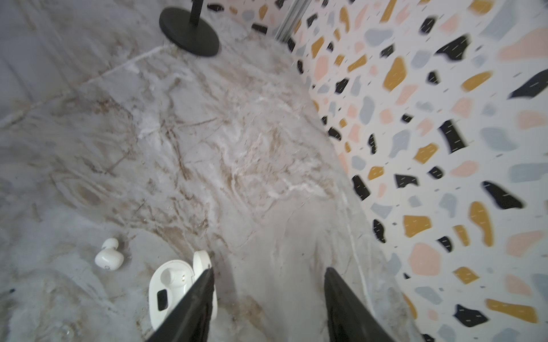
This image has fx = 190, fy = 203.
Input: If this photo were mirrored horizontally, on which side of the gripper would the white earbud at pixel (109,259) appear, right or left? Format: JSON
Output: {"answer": "right"}
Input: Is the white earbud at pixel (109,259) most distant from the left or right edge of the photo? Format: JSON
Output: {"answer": "right"}
